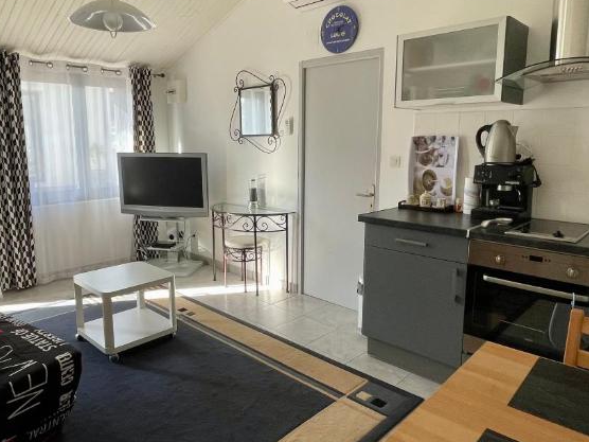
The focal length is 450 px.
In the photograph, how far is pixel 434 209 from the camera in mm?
2762

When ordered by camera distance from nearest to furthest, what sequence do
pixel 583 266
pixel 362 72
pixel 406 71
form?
pixel 583 266, pixel 406 71, pixel 362 72

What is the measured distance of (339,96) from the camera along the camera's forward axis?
3.36 metres

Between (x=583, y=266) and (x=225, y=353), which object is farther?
(x=225, y=353)

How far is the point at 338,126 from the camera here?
3406 millimetres

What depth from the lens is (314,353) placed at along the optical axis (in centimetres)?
284

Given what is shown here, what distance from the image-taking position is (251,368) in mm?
2643

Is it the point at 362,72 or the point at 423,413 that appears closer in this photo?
the point at 423,413

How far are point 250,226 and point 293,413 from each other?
2.23m

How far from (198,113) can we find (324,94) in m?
1.70

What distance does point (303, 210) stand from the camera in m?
3.76

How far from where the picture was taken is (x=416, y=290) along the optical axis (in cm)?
249

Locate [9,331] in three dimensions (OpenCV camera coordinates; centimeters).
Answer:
(-135, 51, 207)

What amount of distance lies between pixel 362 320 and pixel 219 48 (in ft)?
9.63

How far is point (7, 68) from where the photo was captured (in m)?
3.70

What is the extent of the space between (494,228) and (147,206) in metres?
3.27

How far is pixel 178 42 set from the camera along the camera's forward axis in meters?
4.36

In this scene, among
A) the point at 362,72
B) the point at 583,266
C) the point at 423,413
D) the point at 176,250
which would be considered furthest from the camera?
the point at 176,250

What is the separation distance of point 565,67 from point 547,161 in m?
0.57

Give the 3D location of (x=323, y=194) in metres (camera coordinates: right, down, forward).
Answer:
(0.23, -0.22, 3.60)

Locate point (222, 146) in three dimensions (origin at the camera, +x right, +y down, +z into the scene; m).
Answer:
(-0.73, -0.75, 4.41)

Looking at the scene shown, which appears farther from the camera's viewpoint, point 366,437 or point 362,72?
point 362,72

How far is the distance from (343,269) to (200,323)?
1.17m
